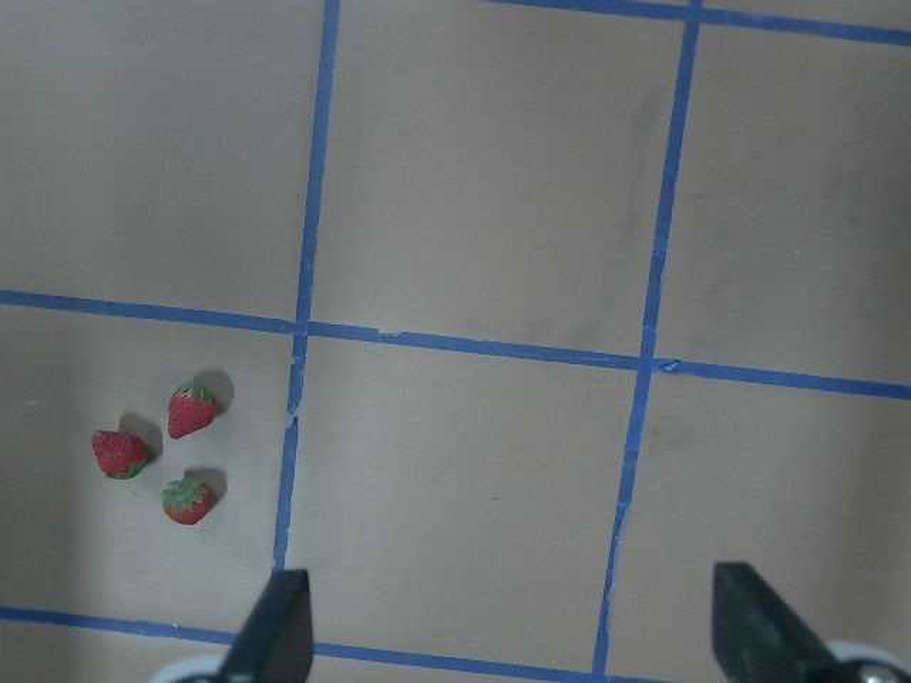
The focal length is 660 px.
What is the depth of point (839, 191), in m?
0.45
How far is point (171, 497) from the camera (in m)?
0.45
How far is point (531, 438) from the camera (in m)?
0.47
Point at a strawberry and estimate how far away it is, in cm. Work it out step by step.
Location: (121, 454)
Opposite edges: (109, 431), (132, 475)
Size in the image = √((132 - 109)² + (475 - 431)²) = 50 px
Real size ≈ 3.4 cm
Distance from the camera = focal length × real size / size in the image = 660 × 3.4 / 50 = 44.9 cm
